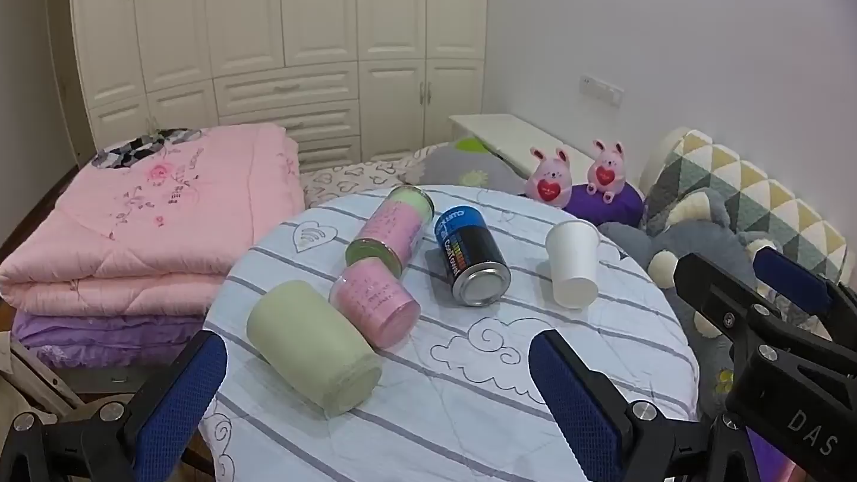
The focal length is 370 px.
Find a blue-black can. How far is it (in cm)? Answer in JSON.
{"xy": [480, 277], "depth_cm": 35.6}
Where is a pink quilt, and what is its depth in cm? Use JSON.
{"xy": [150, 237], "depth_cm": 76.9}
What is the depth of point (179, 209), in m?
0.884
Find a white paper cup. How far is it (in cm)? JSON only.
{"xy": [573, 240], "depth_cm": 37.5}
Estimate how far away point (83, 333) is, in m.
0.734
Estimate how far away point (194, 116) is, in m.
1.762
